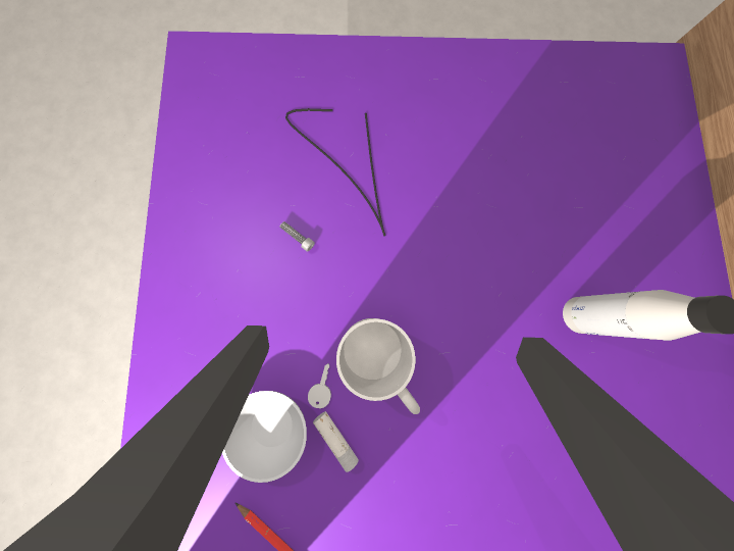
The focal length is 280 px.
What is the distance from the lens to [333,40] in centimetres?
40.6

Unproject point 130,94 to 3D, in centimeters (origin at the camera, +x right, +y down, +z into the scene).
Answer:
(-103.9, -79.7, 122.7)

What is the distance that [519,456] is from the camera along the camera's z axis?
33.2 cm

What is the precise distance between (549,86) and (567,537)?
58.3cm

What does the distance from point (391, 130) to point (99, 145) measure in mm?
1467

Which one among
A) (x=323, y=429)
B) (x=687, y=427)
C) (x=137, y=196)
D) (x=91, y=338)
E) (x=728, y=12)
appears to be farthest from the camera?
(x=137, y=196)

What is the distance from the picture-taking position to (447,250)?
36.5 centimetres

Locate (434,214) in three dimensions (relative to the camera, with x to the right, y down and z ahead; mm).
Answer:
(90, -81, 372)

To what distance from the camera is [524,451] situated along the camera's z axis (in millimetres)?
333

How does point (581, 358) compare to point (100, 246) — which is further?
point (100, 246)

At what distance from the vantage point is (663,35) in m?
1.344

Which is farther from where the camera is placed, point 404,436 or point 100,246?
point 100,246

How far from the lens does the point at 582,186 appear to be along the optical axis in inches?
15.09

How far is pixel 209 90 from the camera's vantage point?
0.389 m

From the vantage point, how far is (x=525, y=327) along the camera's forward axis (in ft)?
1.161

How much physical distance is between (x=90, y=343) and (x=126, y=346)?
0.140 meters

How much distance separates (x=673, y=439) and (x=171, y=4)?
7.105 feet
